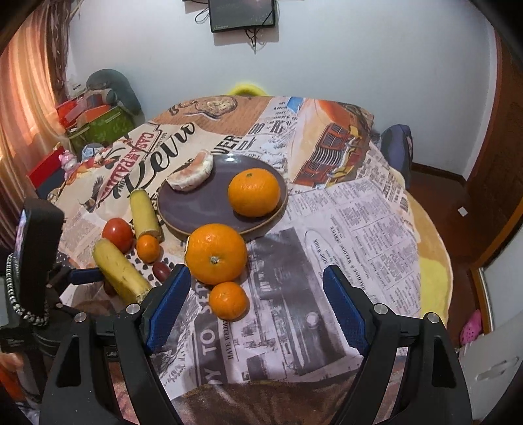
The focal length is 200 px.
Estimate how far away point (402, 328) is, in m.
0.054
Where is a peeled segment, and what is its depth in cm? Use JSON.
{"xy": [188, 179], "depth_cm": 29.6}
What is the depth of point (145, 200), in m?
0.276
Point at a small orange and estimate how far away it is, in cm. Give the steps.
Position in the image: (253, 192)
Edges: (229, 201), (278, 184)
Span in the image = √((278 - 229)² + (201 - 184)²) = 52 px
Actual span ≈ 6.4 cm
Depth = focal length · actual span / span in the image = 200 · 6.4 / 52 = 24.6 cm
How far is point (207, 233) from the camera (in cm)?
18.9
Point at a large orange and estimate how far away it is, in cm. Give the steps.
Position in the image: (216, 250)
Edges: (185, 261), (245, 245)
Span in the image = √((245 - 185)² + (261 - 245)²) = 62 px
Actual span ≈ 6.1 cm
Depth = focal length · actual span / span in the image = 200 · 6.1 / 62 = 19.7 cm
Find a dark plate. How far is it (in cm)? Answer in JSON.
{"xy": [184, 211], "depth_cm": 27.8}
